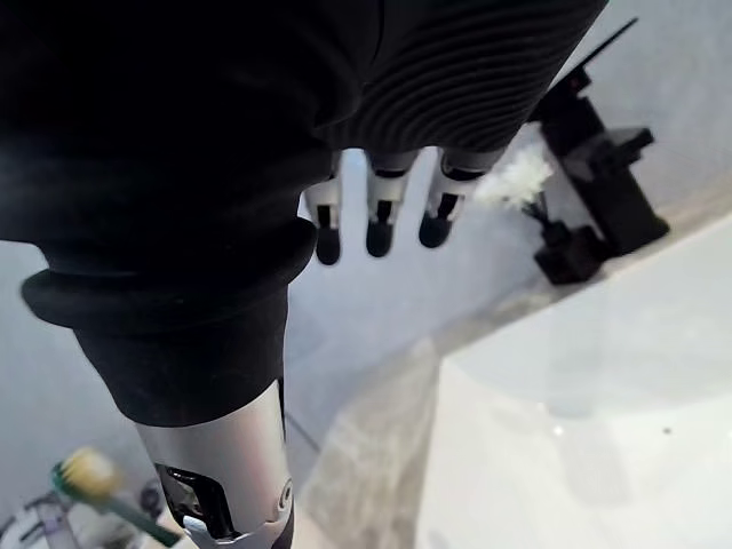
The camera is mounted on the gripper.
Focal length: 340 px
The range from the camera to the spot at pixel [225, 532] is 3.1 in.
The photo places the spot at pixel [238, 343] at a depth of 2.4 in.
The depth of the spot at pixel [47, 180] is 1.7 in.
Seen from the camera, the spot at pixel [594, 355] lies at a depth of 12.3 in.
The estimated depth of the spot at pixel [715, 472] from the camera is 9.7 in.
